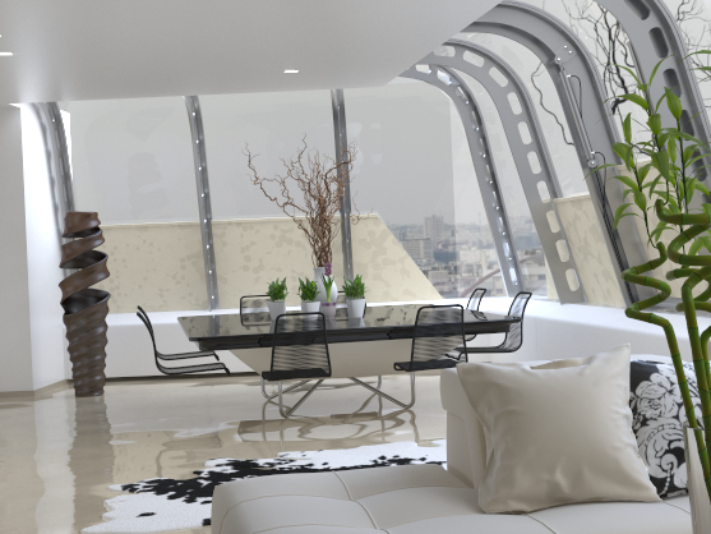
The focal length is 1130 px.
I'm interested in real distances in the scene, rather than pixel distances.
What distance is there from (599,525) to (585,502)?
0.94ft

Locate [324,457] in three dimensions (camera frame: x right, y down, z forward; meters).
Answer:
(-0.19, 1.22, 7.26)

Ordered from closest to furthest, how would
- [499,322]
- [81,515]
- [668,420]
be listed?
[668,420]
[81,515]
[499,322]

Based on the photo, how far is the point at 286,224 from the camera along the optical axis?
12.6 m

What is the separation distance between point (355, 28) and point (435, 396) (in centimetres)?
354

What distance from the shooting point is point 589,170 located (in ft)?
30.2

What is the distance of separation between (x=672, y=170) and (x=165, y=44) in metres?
6.60

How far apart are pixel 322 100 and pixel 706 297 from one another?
9.99m

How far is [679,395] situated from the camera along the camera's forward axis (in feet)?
12.3

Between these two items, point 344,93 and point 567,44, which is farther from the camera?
point 344,93

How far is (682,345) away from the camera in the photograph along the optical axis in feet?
25.6

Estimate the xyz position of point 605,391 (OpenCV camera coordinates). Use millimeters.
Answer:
(825, 410, 3699)

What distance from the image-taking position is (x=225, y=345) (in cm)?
818

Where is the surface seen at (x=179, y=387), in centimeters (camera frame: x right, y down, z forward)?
(-180, 123, 1170)

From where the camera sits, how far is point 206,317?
10672 mm

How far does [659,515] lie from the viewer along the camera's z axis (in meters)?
3.41

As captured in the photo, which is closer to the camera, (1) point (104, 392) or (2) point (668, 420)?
(2) point (668, 420)

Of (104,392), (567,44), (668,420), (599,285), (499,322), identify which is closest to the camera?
(668,420)

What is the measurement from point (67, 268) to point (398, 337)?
4502 mm

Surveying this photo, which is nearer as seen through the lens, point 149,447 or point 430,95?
point 149,447

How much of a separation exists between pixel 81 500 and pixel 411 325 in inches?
114

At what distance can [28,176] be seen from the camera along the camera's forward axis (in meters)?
11.7

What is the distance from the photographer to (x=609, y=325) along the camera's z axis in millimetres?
9063
